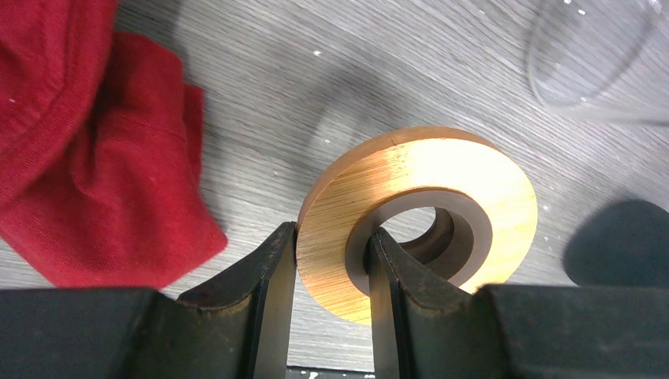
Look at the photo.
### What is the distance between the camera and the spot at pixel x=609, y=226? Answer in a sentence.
Measured from the camera, the spot at pixel x=609, y=226 is 267 mm away.

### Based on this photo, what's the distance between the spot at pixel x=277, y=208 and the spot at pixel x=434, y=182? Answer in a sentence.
Taking depth into account, the spot at pixel x=277, y=208 and the spot at pixel x=434, y=182 are 102 mm apart.

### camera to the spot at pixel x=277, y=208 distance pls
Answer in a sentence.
The image puts the spot at pixel x=277, y=208 at a depth of 197 mm.

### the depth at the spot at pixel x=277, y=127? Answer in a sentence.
The camera's distance to the spot at pixel x=277, y=127 comes out to 174 mm.

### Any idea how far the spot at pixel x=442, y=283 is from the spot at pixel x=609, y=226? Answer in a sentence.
The spot at pixel x=609, y=226 lies at a distance from the spot at pixel x=442, y=283 of about 266 mm.

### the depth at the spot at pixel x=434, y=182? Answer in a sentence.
From where the picture was taken, the spot at pixel x=434, y=182 is about 122 mm away.

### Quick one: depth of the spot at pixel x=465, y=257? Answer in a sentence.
The camera depth at the spot at pixel x=465, y=257 is 145 mm.

